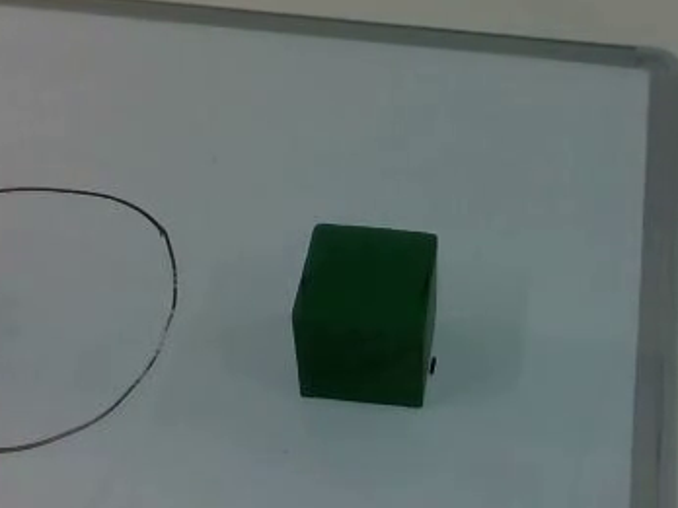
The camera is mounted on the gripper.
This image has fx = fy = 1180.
**Question:** For a 0.1 meters opening, is the green cube @ (367, 316) narrow enough?
A: Yes
B: No
**Answer:** A

**Question:** Depth of the green cube @ (367, 316) from the viewer?
A: 0.209 meters
B: 0.430 meters
**Answer:** B

